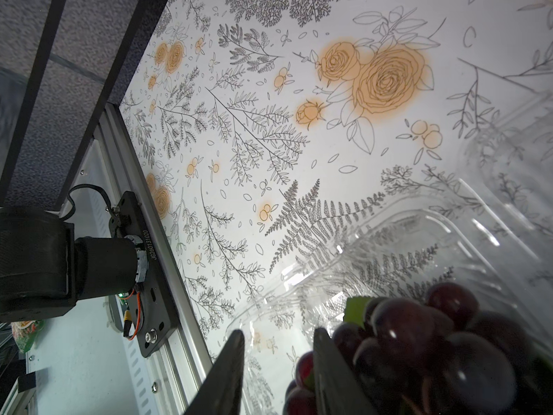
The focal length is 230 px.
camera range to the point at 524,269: 10.8 cm
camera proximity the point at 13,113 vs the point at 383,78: the point at 383,78
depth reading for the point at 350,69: 16.7 cm
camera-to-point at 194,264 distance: 23.9 cm
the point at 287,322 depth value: 17.2 cm
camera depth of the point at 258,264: 19.3 cm
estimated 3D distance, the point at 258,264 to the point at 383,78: 15.5 cm
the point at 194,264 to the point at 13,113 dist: 41.1 cm
